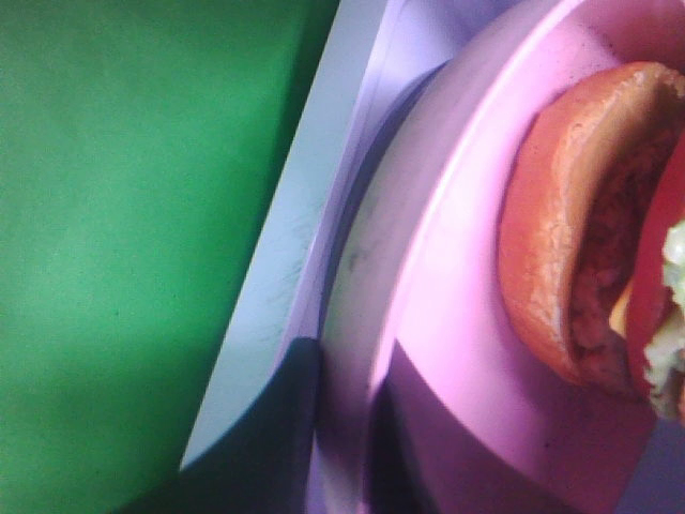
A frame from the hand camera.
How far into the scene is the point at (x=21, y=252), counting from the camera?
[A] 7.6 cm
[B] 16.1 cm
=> [B]
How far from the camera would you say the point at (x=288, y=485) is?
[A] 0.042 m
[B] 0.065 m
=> [B]
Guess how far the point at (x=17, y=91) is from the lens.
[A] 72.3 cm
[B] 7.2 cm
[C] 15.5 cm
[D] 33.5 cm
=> [C]
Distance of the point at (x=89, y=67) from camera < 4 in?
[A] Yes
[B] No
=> [B]
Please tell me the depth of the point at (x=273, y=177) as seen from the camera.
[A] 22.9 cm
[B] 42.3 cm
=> [A]
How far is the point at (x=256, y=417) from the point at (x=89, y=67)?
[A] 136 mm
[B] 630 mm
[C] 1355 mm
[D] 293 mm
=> [A]
